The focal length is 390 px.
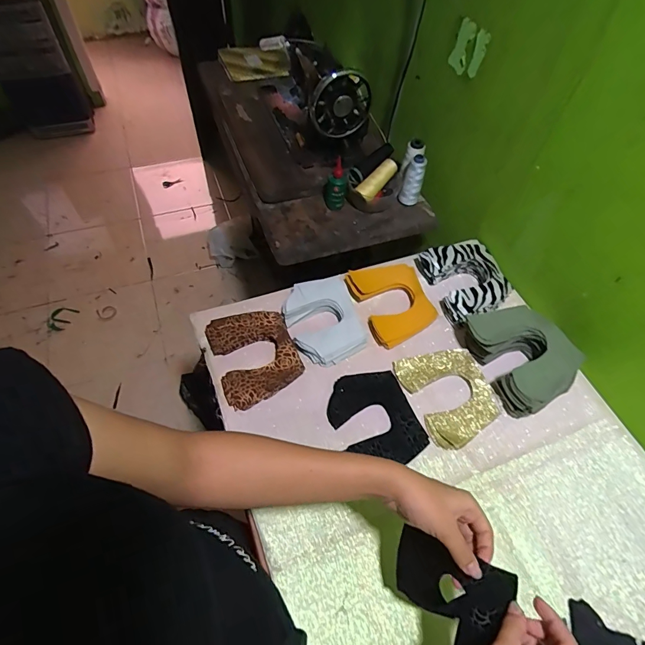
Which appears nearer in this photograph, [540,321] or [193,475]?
[193,475]

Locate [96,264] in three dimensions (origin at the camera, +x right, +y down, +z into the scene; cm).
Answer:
(-102.8, -26.2, 179.4)

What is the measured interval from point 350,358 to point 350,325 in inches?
2.34

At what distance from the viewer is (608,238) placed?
1.954 feet

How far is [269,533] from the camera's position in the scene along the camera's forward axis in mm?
533

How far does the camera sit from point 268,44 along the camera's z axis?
3.260ft

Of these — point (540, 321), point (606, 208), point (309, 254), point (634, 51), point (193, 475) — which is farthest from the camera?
point (309, 254)

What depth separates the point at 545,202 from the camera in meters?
0.69

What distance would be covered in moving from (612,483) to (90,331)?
174.3 cm

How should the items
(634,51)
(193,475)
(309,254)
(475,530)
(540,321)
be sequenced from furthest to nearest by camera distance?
(309,254)
(540,321)
(634,51)
(475,530)
(193,475)

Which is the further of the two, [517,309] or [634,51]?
[517,309]

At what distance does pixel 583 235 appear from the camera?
62.8 cm

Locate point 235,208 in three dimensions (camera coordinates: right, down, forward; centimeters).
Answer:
(-43.7, -57.4, 198.0)

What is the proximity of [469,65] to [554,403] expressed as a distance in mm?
652

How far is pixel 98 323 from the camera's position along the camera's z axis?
64.11 inches

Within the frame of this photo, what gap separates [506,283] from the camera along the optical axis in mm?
747

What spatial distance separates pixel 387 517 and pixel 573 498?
28.0cm

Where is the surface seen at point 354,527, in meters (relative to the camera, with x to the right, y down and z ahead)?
(0.043, 0.281, 0.542)

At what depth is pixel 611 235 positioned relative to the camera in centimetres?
59.1

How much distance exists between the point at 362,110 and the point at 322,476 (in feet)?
2.58

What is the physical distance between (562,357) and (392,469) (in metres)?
0.41

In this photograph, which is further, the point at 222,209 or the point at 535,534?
the point at 222,209

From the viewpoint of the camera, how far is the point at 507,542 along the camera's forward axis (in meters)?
0.54
